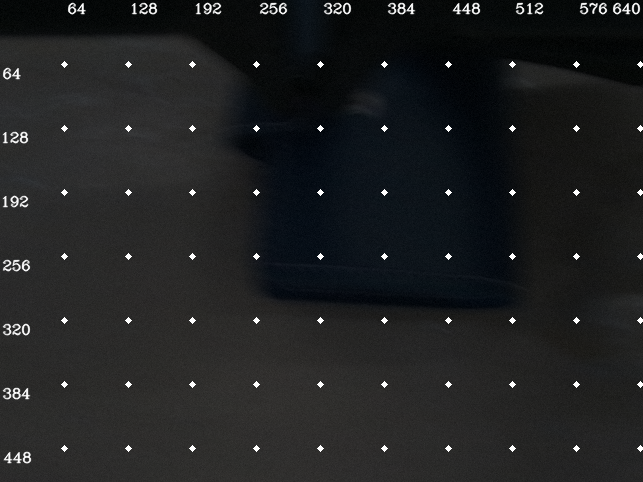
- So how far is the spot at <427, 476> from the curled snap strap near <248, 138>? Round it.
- About 11 cm.
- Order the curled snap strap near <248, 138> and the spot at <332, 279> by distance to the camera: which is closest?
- The spot at <332, 279>.
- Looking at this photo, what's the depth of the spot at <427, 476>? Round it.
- About 16 cm.
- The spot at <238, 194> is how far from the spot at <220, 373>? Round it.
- About 5 cm.
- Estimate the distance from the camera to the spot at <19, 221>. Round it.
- About 17 cm.
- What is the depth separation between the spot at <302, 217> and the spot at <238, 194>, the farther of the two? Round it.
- About 3 cm.
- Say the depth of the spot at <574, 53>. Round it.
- About 13 cm.
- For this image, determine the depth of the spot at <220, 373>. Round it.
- About 16 cm.
